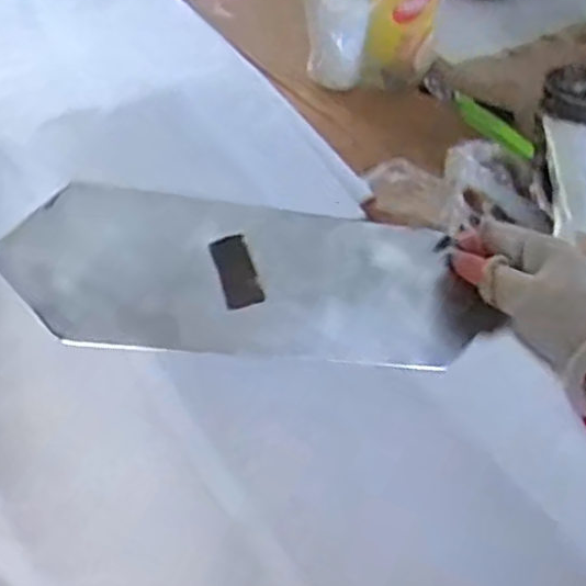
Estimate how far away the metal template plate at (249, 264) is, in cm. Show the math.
Edges: (0, 255), (479, 295)
Physical span ≈ 31.5 cm
Span in the image = √((479 - 0)² + (295 - 255)²) = 481 px
Focal length ≈ 750 px
Depth = focal length · physical span / span in the image = 750 · 31.5 / 481 = 49.1 cm
